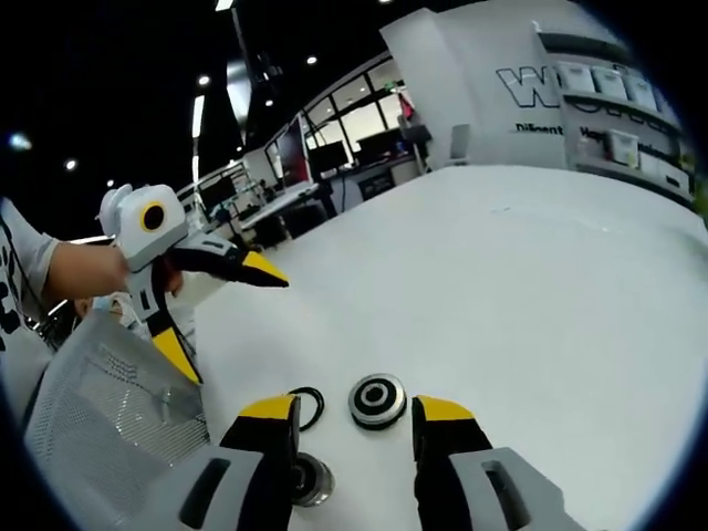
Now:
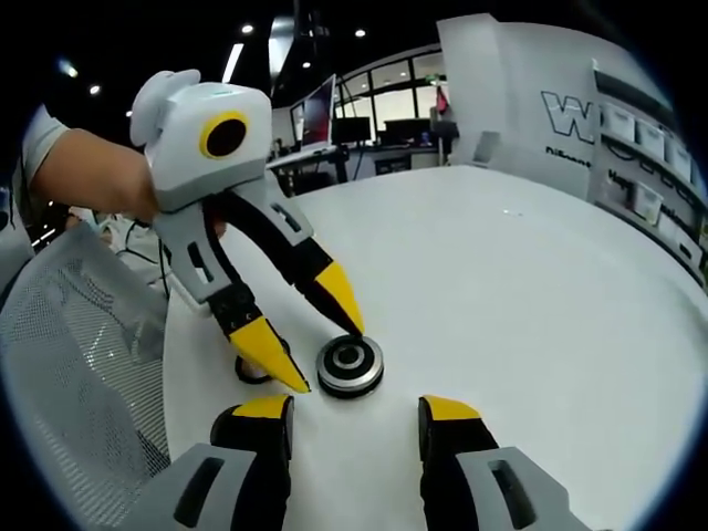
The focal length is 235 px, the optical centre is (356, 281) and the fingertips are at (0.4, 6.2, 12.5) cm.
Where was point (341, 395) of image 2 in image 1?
[372, 427]
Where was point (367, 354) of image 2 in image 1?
[390, 389]
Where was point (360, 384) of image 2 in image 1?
[388, 416]
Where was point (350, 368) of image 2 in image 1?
[377, 405]
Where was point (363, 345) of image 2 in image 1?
[385, 382]
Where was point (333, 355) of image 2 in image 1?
[361, 395]
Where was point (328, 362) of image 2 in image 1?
[357, 402]
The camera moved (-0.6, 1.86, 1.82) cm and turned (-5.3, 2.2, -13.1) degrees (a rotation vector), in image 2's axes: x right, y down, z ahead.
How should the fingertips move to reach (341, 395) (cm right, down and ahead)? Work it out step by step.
In image 1: (372, 427)
Lens distortion: too large to triangulate
Estimated depth ≈ 13.2 cm
Right of the camera ≈ -0.9 cm
Down from the camera ≈ 7.0 cm
From the fingertips = (right, down, depth) - fingertips = (-0.9, 7.0, 13.2) - (0.4, 6.2, 12.5) = (-1.3, 0.8, 0.7) cm
Between the fingers? maybe
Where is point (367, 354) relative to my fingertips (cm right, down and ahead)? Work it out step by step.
In image 1: (390, 389)
Lens distortion: too large to triangulate
Estimated depth ≈ 14.0 cm
Right of the camera ≈ 0.7 cm
Down from the camera ≈ 4.5 cm
From the fingertips = (right, down, depth) - fingertips = (0.7, 4.5, 14.0) - (0.4, 6.2, 12.5) = (0.3, -1.7, 1.5) cm
Between the fingers? maybe
